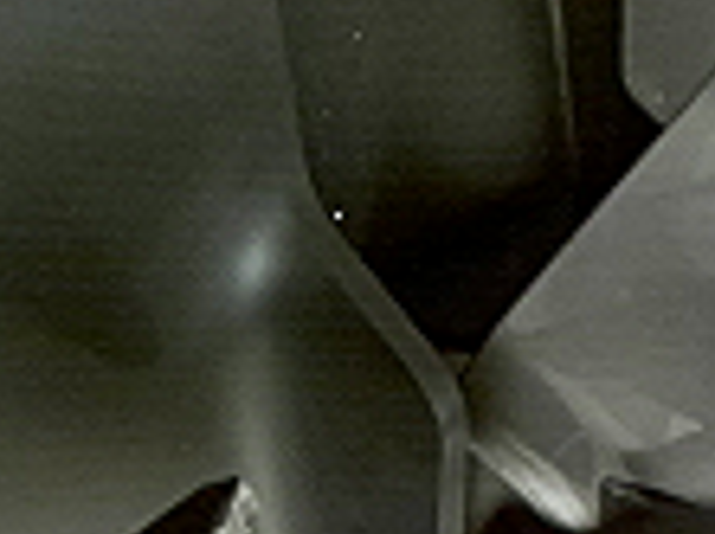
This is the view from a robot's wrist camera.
The spot at pixel [312, 382] has a depth from the camera of 0.16 m.
The z-distance from the camera to the spot at pixel [570, 28] is 0.29 m.
The distance from the camera to the spot at pixel [93, 511] is 0.13 m.
Of the spot at pixel [183, 22] and the spot at pixel [260, 389], the one with the larger depth is the spot at pixel [260, 389].
The spot at pixel [61, 183] lies at roughly 0.12 m from the camera.
The range from the camera to the spot at pixel [54, 331] is 0.12 m.
The distance from the spot at pixel [570, 28] to the spot at pixel [183, 22] is 0.22 m.
The distance from the spot at pixel [312, 382] to the spot at pixel [54, 331] is 0.07 m.
